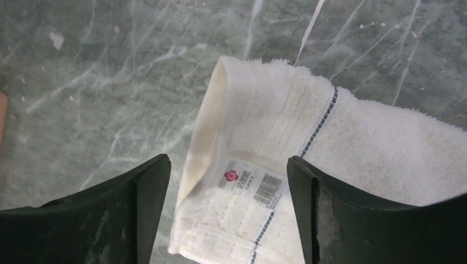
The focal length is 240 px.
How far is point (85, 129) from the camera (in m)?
0.200
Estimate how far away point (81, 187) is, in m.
0.211
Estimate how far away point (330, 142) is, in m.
0.151
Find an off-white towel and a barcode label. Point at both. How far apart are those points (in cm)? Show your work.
Off-white towel: pixel (383, 147), depth: about 15.0 cm
Barcode label: pixel (255, 183), depth: about 16.3 cm
Difference in the image plane: about 8.4 cm
Depth difference = 16.3 - 15.0 = 1.3 cm
Total distance = sqrt(difference in the image plane^2 + depth difference^2) = sqrt(8.4^2 + 1.3^2) = 8.5 cm
